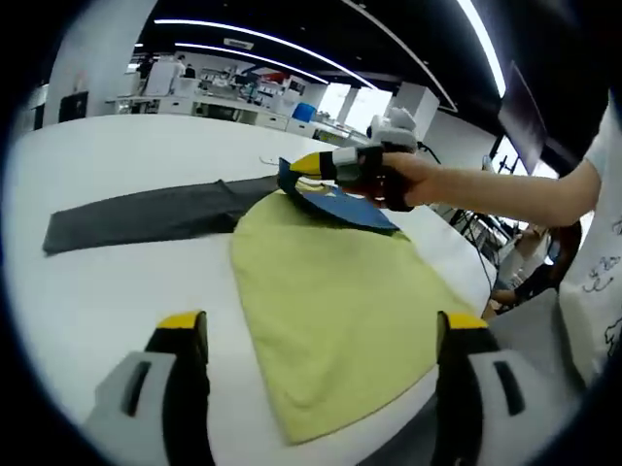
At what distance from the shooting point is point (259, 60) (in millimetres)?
4545

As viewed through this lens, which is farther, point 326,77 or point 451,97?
point 326,77

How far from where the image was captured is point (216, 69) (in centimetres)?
395.3

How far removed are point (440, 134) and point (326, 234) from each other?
5713 millimetres

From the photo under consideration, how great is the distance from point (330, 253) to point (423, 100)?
16.350ft

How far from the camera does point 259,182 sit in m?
0.39

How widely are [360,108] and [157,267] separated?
21.960 ft

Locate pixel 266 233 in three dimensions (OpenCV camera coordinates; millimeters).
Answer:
(-71, 8, 266)

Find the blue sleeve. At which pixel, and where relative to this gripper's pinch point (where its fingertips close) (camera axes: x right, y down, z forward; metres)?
(345,207), offset (0.057, -0.095, 0.314)

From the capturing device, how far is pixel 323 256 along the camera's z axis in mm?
273

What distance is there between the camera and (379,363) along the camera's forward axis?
6.46 inches

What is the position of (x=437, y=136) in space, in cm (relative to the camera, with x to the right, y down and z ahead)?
(314.4, -244.1, 442.3)

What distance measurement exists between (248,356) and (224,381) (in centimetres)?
3.0

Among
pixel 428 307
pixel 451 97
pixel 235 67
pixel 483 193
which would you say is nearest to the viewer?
pixel 483 193

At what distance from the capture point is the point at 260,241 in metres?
0.25

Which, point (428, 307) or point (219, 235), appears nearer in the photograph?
point (219, 235)

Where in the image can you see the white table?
(117,281)

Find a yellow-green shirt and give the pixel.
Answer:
[330, 291]

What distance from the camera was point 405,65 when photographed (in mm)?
3029

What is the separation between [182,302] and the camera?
0.14 meters
